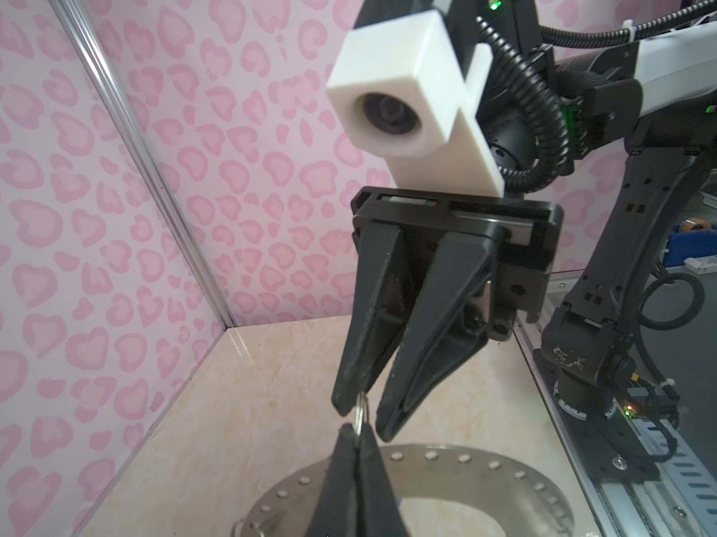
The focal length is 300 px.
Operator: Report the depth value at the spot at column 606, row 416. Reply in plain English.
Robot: 0.405 m from the camera.
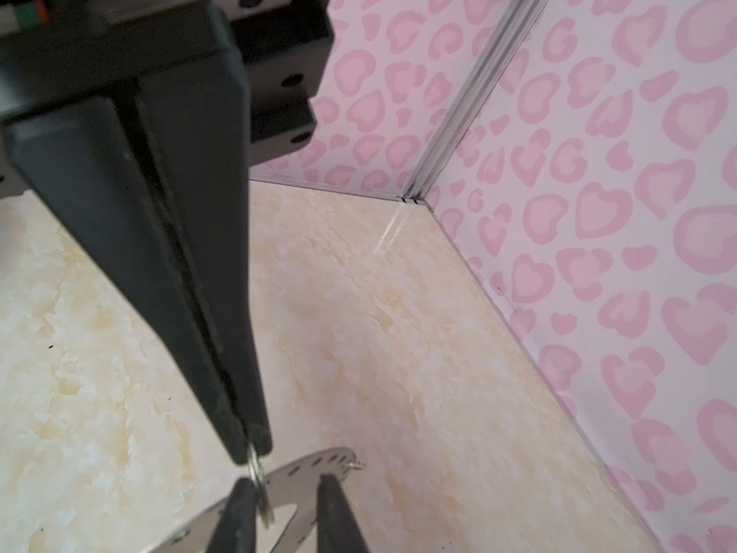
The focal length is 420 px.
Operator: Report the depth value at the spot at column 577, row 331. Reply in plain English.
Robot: 0.651 m from the camera.
